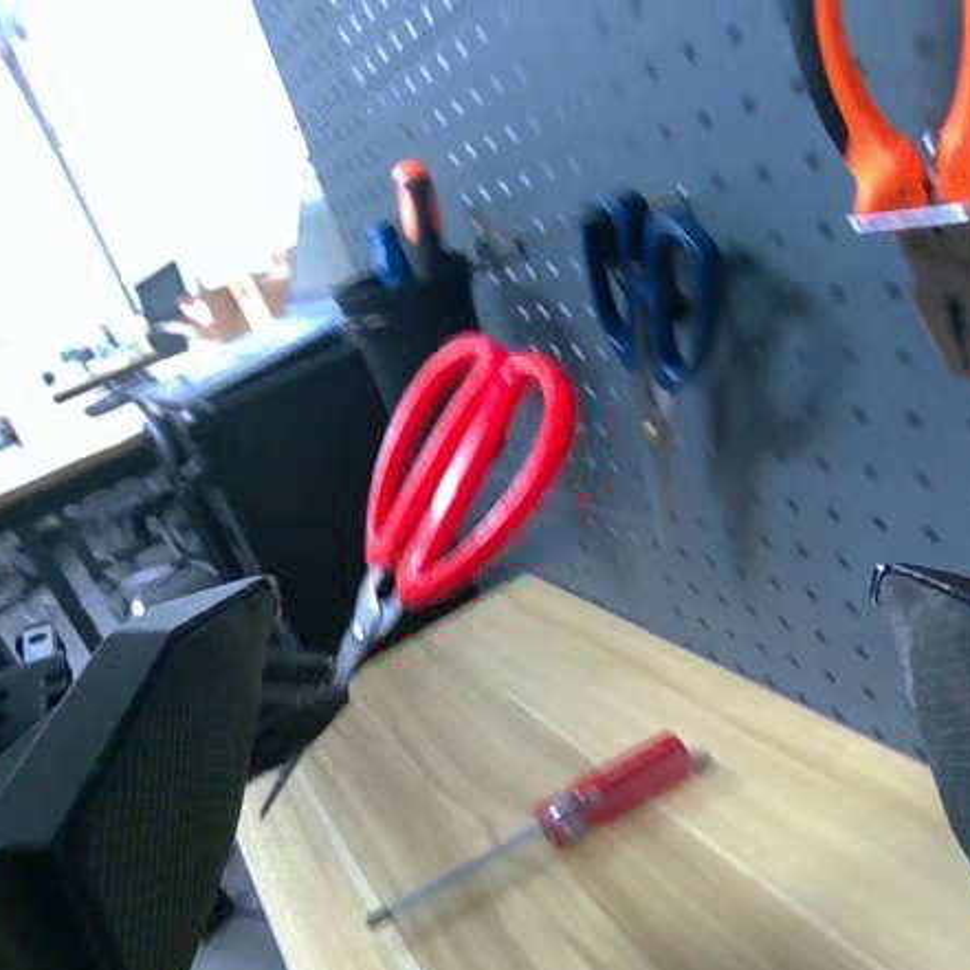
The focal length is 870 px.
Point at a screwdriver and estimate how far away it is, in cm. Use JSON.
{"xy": [656, 764], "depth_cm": 43.7}
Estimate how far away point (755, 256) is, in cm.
33.6
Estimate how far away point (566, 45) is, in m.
0.37
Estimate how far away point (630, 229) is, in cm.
34.3
